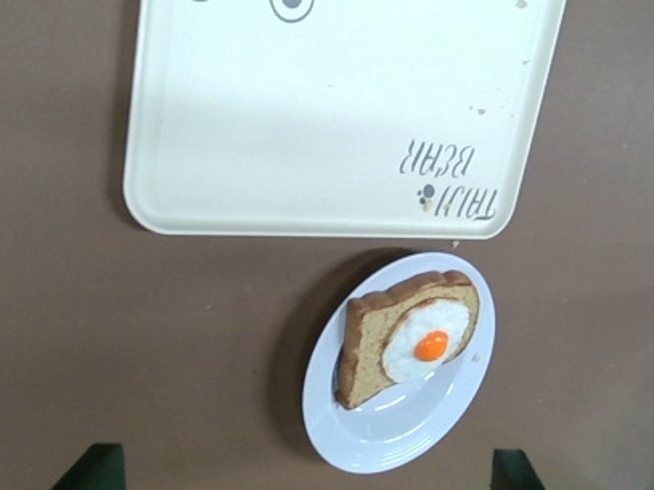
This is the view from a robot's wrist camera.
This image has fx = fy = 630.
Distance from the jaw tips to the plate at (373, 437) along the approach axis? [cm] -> 40.8
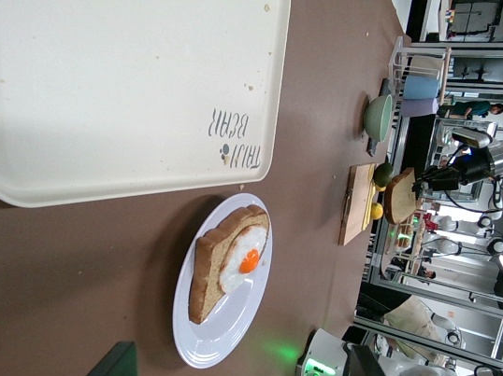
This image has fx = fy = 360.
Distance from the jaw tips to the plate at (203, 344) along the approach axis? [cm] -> 25.8
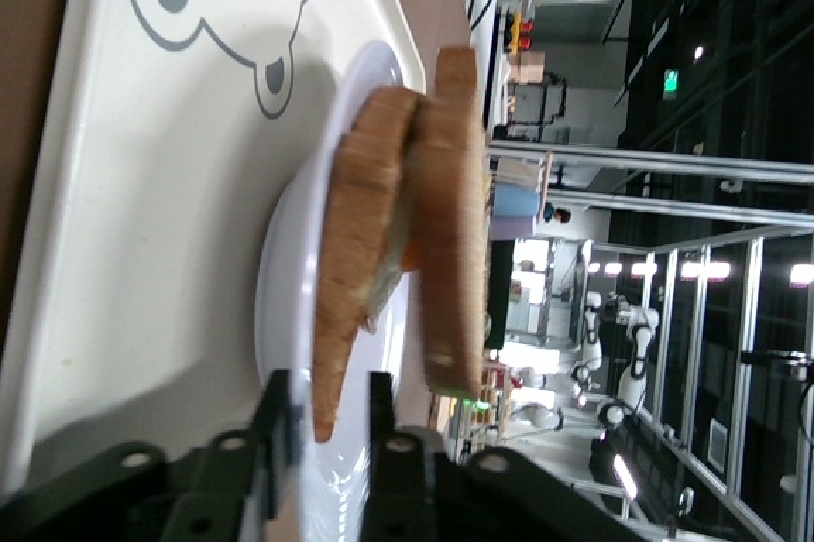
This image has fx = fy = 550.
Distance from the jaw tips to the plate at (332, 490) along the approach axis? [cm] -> 2.7
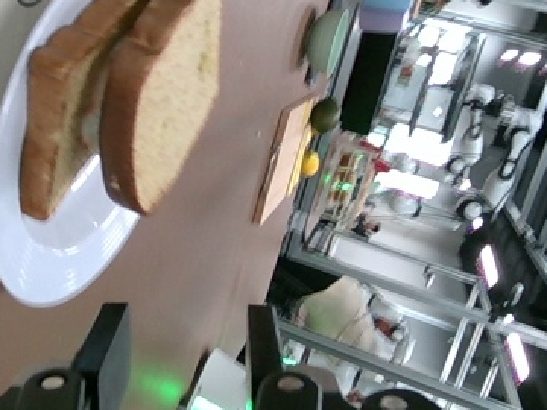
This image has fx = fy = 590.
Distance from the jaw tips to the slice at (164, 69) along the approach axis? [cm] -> 13.9
